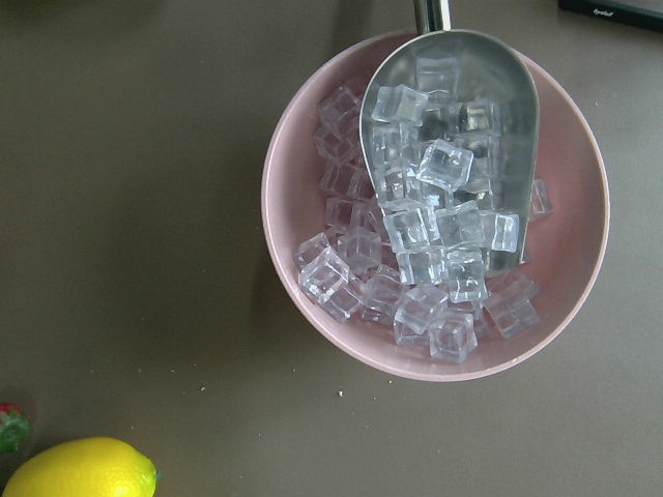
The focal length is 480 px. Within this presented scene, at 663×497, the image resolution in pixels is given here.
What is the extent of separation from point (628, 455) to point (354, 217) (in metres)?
0.281

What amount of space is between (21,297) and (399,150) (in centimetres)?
27.9

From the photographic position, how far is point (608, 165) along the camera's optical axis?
385 mm

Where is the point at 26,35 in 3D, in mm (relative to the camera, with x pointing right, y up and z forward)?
(-226, 156, 351)

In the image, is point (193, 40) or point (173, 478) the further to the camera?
point (193, 40)

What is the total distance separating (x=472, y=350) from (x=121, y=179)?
0.884ft

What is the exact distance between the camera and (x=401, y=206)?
0.908ft

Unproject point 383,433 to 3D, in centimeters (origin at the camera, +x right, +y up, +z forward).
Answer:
(3.7, -13.6, 34.9)

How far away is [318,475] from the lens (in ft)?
1.123

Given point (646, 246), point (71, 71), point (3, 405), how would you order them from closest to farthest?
point (3, 405), point (71, 71), point (646, 246)

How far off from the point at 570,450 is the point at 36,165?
44.7 centimetres

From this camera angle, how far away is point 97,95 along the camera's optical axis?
13.87 inches

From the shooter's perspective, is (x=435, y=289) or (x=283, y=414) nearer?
(x=435, y=289)

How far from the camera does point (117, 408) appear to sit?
33.4 centimetres

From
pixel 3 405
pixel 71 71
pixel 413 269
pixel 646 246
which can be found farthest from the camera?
pixel 646 246

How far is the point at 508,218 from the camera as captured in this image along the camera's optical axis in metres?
0.277

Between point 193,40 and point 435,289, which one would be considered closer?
point 435,289

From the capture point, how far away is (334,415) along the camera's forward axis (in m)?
0.347

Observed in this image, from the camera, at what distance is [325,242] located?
30.8 cm

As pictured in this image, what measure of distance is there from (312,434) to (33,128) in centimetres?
29.9

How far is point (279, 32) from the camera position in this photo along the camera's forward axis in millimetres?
370

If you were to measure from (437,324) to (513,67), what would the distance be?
0.150m

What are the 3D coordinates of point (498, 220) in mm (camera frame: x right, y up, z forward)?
(96, 16, 276)
